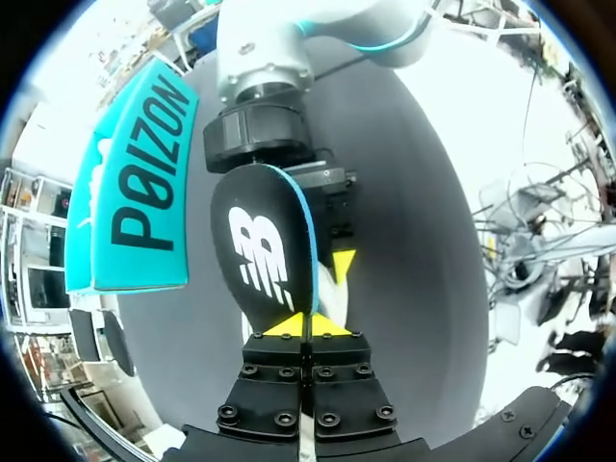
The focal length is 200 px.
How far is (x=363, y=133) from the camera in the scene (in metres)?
0.237

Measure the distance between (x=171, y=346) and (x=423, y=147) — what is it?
0.499 m

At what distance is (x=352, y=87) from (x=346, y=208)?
0.747 ft

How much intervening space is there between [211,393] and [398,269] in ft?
1.120

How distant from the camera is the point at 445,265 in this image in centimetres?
19.6

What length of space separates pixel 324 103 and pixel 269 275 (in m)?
0.267

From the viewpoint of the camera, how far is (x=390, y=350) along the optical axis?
19.4 cm

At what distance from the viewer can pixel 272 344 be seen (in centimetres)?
7.8

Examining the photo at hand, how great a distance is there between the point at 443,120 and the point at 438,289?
132.2 centimetres

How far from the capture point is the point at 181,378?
24.5cm

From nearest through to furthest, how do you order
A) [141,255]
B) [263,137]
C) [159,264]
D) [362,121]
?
[263,137] → [141,255] → [159,264] → [362,121]

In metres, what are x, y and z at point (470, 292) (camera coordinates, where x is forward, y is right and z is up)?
(0.183, 0.196, -0.068)

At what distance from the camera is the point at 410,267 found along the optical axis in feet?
0.671

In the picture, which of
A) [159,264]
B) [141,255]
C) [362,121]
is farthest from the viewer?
[362,121]

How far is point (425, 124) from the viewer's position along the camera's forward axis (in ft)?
0.728

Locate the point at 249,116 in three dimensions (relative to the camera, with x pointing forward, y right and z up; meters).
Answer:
(0.093, -0.032, 0.064)

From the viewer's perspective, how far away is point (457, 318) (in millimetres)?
182

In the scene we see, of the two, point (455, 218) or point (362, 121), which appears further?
point (362, 121)

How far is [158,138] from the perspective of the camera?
0.721ft

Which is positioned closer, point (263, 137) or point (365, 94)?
point (263, 137)

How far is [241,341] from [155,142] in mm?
311

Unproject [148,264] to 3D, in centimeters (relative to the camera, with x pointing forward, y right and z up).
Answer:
(19.4, -20.0, -3.5)

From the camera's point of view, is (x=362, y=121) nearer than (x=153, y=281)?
No
